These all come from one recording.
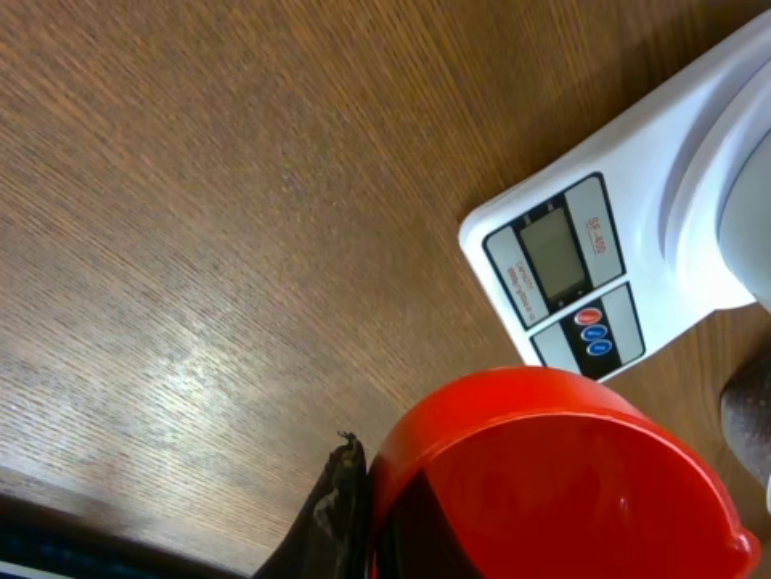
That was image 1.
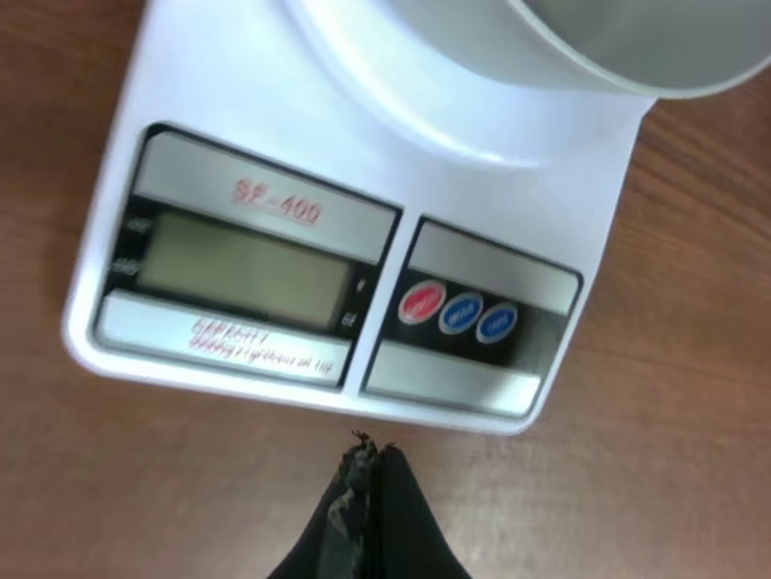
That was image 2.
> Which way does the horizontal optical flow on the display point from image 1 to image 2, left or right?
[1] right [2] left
[2] left
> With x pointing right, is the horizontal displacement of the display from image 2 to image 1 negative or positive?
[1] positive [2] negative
[1] positive
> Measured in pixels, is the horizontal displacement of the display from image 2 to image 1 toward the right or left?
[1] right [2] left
[1] right
